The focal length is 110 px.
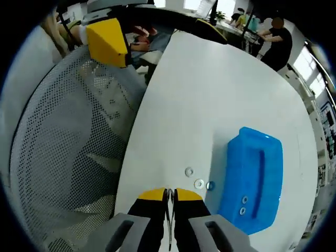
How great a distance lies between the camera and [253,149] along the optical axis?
177 mm

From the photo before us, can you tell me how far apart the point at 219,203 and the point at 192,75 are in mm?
283

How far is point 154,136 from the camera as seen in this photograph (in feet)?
0.603

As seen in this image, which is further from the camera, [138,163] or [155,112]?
[155,112]

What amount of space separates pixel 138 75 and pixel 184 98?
0.365ft

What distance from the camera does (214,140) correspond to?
0.186 metres

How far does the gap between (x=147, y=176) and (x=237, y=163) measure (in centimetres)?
13.8

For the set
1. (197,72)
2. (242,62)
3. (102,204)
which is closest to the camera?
(102,204)

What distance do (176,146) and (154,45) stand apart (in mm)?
869

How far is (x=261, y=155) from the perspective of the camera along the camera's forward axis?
0.172 metres

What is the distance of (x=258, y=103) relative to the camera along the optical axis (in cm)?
23.3

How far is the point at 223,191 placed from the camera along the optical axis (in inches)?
5.98

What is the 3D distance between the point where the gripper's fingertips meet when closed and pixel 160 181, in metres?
0.038

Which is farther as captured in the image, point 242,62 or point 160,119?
point 242,62

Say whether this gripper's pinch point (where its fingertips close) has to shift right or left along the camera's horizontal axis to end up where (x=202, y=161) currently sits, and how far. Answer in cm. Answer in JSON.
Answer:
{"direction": "right", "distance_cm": 5.0}

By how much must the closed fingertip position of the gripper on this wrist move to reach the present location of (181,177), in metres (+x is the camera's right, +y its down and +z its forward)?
(0.014, 0.004, 0.036)

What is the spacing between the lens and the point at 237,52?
0.368 m

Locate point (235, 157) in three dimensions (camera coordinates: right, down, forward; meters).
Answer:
(0.103, 0.035, 0.150)

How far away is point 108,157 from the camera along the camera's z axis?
174 millimetres

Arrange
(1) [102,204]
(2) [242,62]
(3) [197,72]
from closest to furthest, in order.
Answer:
1. (1) [102,204]
2. (3) [197,72]
3. (2) [242,62]

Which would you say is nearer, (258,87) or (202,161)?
(202,161)

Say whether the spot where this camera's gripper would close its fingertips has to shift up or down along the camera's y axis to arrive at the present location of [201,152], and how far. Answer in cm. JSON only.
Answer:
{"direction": "up", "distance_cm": 3.4}

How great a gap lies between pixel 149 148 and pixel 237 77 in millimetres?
330

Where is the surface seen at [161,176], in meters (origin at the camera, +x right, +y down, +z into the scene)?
(-0.012, 0.064, 0.161)

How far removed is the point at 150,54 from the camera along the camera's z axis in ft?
2.001

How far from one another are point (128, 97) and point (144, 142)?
9.7 cm

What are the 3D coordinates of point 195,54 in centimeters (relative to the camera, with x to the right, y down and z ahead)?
(8.9, -27.3, 29.8)
